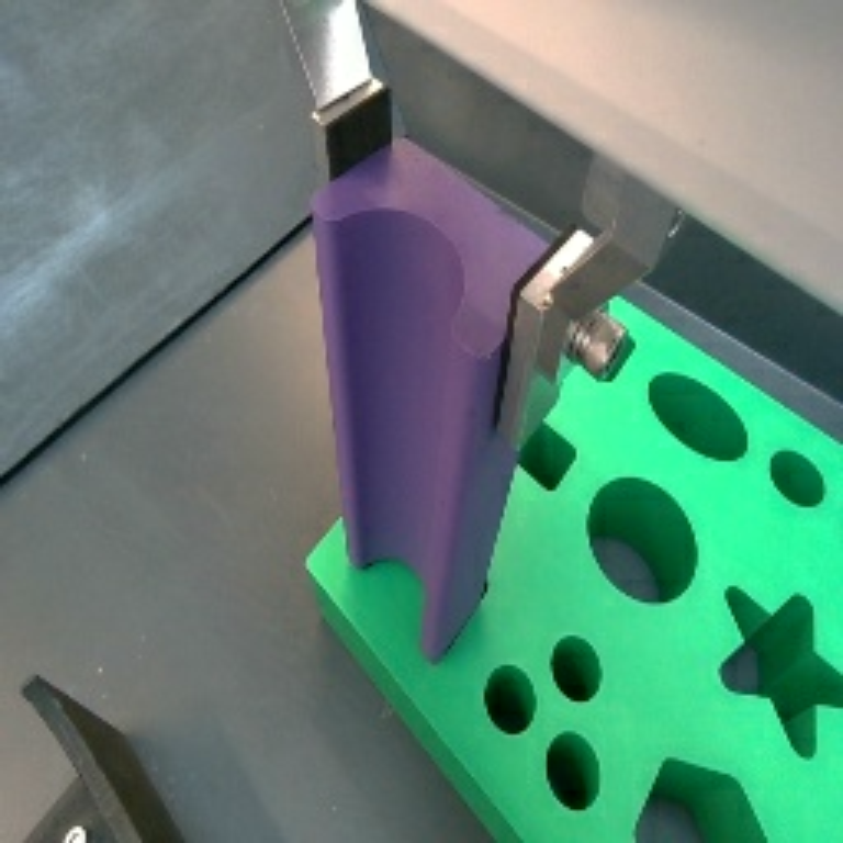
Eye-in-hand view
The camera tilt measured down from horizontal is 53°.
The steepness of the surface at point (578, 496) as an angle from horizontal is 0°.
